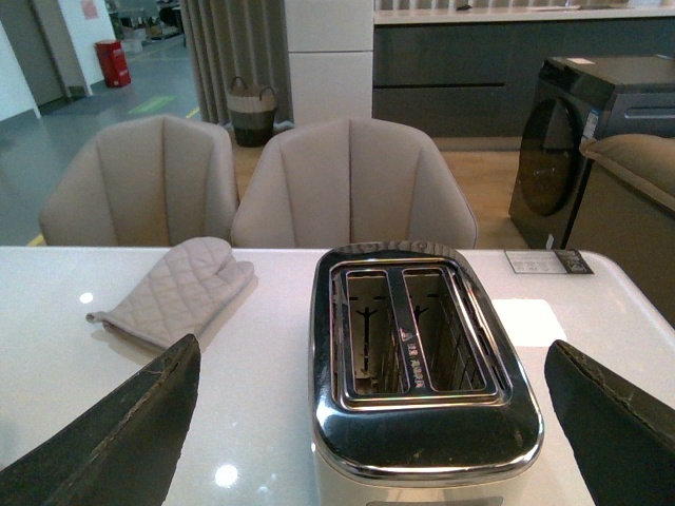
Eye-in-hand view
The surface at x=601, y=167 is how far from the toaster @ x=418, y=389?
approximately 1633 millimetres
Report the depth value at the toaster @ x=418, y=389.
approximately 285 millimetres
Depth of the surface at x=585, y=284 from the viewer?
approximately 689 millimetres
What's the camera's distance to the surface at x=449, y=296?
approximately 383 millimetres
